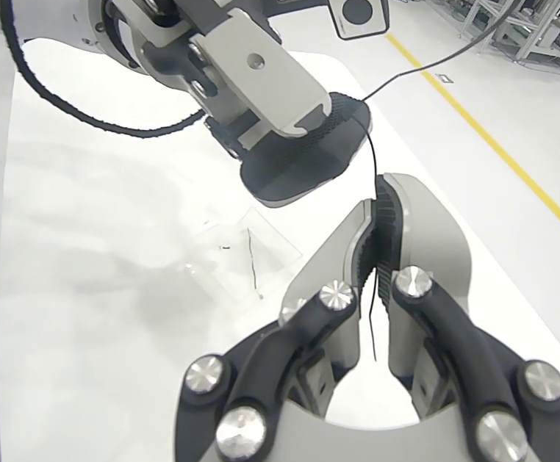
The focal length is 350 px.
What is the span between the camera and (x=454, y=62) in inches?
107.82

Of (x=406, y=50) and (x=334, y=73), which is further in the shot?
(x=406, y=50)

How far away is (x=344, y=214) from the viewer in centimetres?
50.9

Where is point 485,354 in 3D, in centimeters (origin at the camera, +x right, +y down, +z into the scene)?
(4.1, 2.5, 6.6)

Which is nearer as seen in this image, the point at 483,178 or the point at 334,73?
the point at 334,73

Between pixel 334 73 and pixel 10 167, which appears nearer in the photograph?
pixel 10 167

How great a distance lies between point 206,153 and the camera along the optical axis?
1.740 feet

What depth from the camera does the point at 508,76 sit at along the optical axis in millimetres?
2806

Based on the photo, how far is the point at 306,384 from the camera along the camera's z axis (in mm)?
79

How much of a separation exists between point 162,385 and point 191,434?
31.1 cm

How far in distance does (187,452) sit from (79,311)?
0.355m

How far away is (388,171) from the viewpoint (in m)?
0.588

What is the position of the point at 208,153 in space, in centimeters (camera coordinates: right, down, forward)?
(-10.2, -11.5, 53.1)

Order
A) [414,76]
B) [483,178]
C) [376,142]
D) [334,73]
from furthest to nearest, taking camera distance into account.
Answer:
[414,76] → [483,178] → [334,73] → [376,142]

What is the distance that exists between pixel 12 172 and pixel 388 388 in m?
0.491

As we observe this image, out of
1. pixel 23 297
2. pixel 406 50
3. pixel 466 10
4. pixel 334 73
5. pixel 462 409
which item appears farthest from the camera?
pixel 466 10

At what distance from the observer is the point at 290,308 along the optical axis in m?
0.086

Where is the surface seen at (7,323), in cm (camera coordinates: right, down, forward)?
(-24.3, 8.2, 36.0)

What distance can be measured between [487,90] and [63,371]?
3.181m

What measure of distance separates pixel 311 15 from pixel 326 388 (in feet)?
10.523

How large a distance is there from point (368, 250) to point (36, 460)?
335mm

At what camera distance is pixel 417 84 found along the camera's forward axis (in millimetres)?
2376

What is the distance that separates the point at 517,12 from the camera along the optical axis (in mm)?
3032
